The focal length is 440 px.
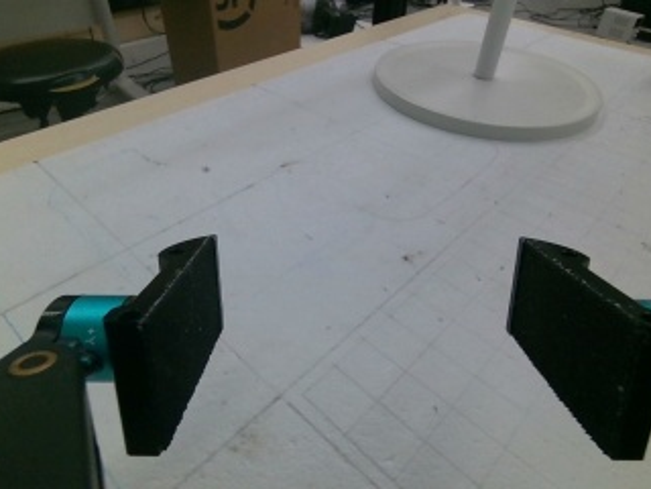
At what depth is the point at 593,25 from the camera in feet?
9.712

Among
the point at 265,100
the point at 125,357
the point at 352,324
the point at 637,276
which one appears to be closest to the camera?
the point at 125,357

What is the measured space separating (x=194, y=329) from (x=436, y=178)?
25.1 centimetres

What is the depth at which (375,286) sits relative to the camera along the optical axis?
23.0 centimetres

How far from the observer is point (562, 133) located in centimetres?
35.8

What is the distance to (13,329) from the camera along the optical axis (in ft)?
0.659

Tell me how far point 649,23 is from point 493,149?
3312mm

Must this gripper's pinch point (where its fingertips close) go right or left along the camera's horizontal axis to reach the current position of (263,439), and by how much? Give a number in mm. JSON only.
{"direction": "left", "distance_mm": 33}

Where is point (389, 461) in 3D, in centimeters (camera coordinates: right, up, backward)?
(2.4, -8.0, -16.3)

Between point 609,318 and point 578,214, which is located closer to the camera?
point 609,318

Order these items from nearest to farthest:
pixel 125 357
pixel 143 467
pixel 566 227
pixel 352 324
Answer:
pixel 125 357 < pixel 143 467 < pixel 352 324 < pixel 566 227

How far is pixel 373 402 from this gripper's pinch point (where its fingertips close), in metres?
0.089

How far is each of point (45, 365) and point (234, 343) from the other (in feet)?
0.458

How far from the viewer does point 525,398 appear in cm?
18.5

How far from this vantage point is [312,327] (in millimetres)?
209

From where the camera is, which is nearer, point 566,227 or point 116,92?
point 566,227

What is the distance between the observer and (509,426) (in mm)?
175

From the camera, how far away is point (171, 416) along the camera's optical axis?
78mm

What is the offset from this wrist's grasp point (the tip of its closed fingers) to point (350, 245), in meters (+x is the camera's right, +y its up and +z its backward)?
(0.005, 0.007, -0.139)

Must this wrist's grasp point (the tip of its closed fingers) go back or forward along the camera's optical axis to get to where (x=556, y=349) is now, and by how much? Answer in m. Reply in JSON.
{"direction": "back", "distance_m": 0.026}

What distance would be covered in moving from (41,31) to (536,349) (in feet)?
6.548

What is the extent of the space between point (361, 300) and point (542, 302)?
0.133m

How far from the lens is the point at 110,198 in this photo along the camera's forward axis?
0.907 feet

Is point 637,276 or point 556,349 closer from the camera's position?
point 556,349

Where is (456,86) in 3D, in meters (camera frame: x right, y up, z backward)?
(0.120, 0.145, -0.404)

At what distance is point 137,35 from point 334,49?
2.339 metres

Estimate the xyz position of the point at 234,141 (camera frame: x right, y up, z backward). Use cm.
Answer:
(-6.9, 7.8, -33.6)
